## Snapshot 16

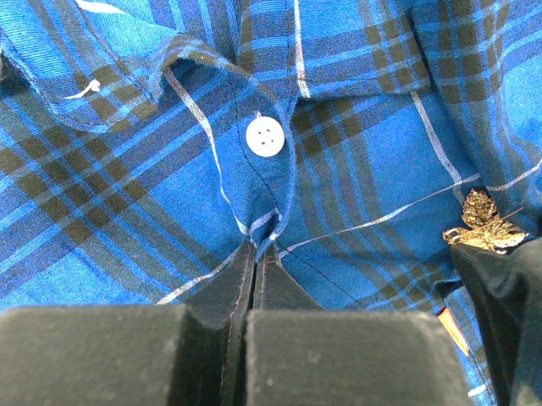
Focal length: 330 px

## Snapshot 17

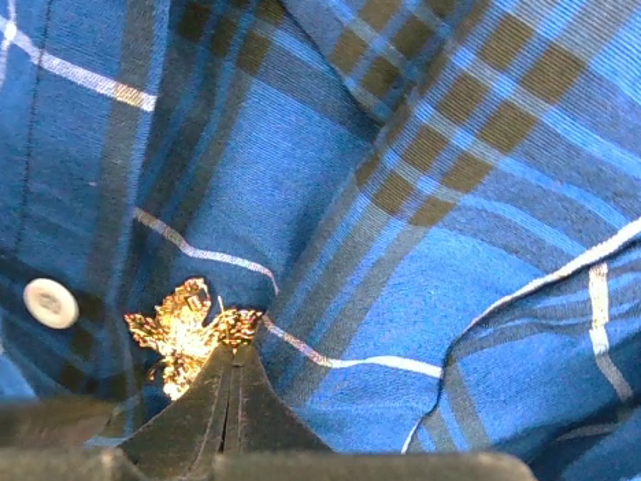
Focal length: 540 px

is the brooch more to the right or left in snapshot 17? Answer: Left
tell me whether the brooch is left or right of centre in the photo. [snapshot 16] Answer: Right
